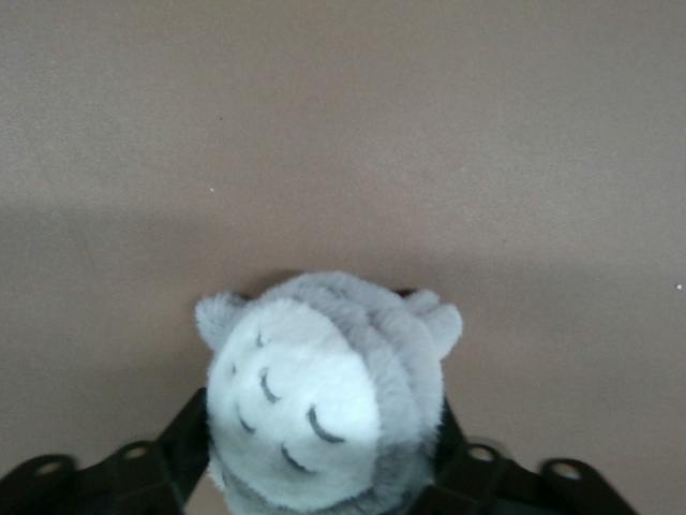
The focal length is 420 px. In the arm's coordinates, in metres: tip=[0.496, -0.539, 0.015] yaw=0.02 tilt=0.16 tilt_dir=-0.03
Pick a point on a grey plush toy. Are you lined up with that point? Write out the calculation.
Grey plush toy: pixel (322, 407)
Going straight down, the gripper lands at: (320, 419)
Offset right in the image: about -0.003 m
Offset up in the image: about 0.028 m
Image right, in the arm's axes = (cos(yaw), sin(yaw)) = (cos(0.02), sin(0.02)) = (1.000, 0.020)
Image up, in the arm's axes = (-sin(yaw), cos(yaw)) = (-0.020, 1.000)
Move = offset right * image right + offset up * image up = -0.003 * (1.000, 0.020) + 0.028 * (-0.020, 1.000) = (-0.004, 0.028) m
Goal = tip + move = (0.496, -0.539) + (-0.004, 0.028) = (0.492, -0.511) m
Length of the move = sqrt((-0.004)^2 + 0.028^2) = 0.028 m
Lined up (within 0.02 m)? 0.028 >= 0.02, so no
